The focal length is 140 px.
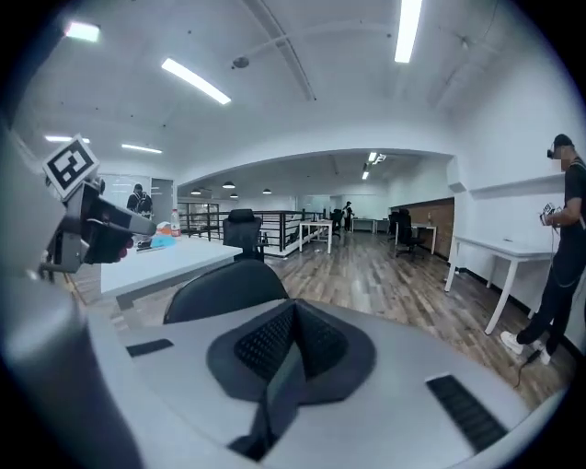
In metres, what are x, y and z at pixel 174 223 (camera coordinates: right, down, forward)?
(-0.816, -0.073, 0.787)

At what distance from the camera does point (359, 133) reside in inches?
84.89

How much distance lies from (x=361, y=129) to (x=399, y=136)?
74.7 centimetres

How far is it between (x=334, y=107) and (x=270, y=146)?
1623 millimetres

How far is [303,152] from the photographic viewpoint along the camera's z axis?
103.35 inches

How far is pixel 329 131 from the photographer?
7.731 ft

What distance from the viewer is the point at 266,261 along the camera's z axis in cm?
280.8

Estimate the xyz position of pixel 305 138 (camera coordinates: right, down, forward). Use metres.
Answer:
(0.269, -1.995, 2.557)

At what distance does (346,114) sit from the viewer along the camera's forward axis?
7.094 ft

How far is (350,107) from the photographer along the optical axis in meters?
2.086

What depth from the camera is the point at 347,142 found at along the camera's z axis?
2274mm

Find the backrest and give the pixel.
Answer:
(224, 287)

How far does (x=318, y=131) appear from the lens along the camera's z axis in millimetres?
2434

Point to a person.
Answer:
(564,249)

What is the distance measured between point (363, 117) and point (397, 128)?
68.7 centimetres
